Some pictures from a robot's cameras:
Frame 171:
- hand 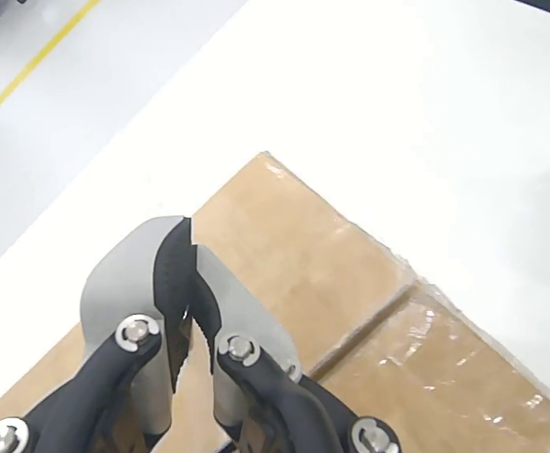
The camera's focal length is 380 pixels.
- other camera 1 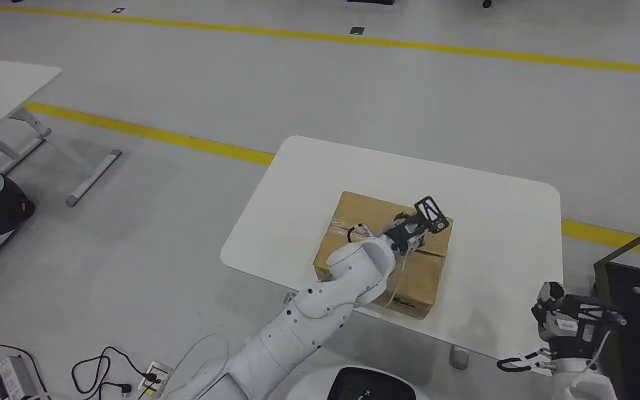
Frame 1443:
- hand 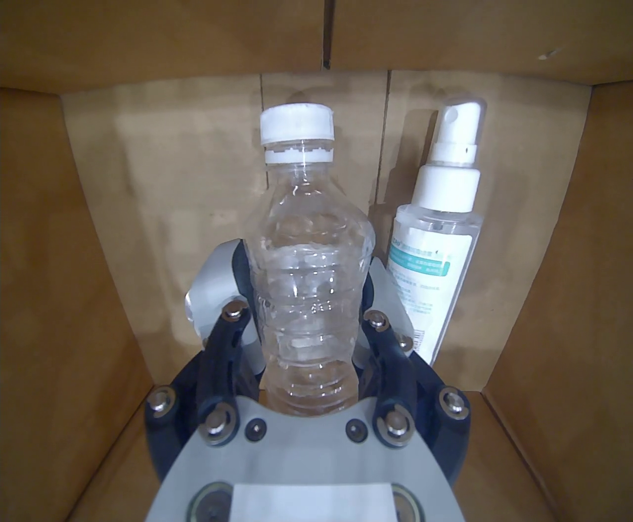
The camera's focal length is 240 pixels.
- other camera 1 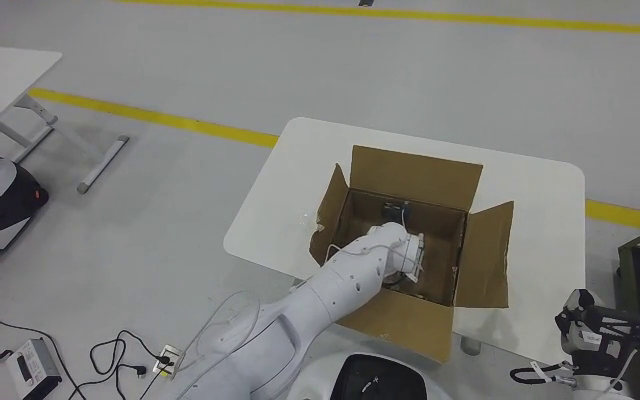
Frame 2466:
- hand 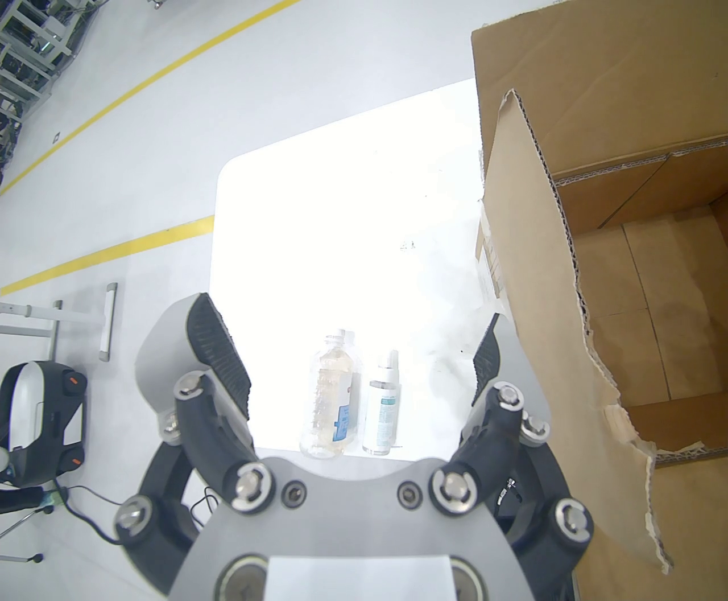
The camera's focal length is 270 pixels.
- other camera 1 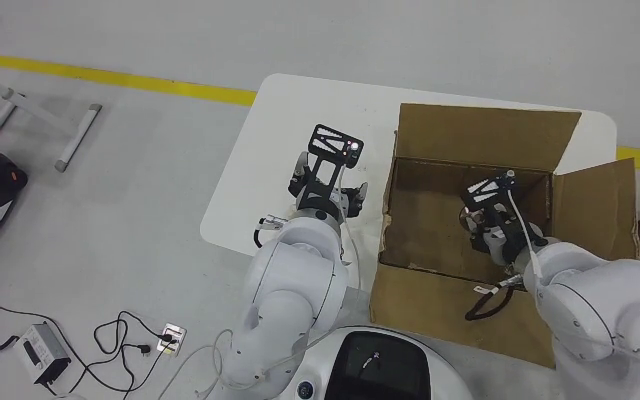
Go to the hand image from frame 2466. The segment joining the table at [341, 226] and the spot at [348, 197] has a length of 2.0 in.
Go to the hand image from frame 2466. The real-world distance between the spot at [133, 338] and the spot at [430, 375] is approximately 69.3 in.
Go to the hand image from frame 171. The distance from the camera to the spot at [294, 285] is 8.0 in.
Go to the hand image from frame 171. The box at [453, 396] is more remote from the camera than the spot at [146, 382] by 3.3 in.
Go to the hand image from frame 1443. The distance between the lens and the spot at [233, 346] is 3.2 in.
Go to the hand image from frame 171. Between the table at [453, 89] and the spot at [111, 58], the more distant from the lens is the spot at [111, 58].
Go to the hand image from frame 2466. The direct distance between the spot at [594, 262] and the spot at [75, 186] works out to 121.4 in.
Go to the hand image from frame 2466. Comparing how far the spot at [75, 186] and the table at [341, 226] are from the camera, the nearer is the table at [341, 226].
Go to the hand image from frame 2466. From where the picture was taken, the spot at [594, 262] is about 13.2 in away.
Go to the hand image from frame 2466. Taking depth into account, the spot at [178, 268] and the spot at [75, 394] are 40.3 in apart.
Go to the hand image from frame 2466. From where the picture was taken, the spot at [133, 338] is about 58.9 in away.
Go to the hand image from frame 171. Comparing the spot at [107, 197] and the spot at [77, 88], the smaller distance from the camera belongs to the spot at [107, 197].
